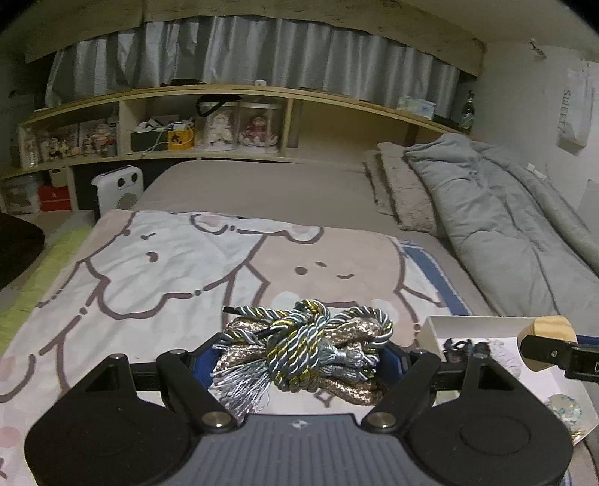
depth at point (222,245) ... 530 millimetres
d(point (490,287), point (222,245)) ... 596 millimetres
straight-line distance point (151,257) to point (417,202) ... 732 millimetres
